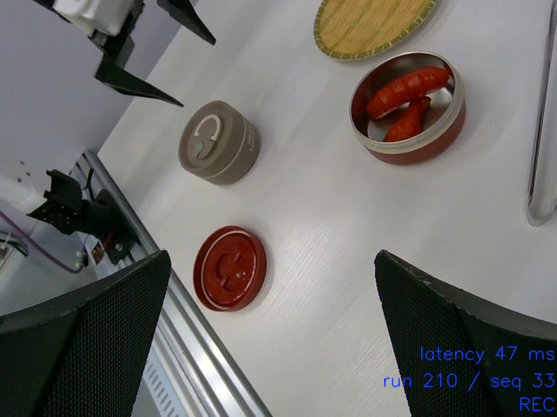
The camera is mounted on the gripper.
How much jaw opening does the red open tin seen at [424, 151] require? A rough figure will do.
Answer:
about 12 centimetres
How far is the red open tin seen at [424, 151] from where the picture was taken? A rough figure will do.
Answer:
about 35 centimetres
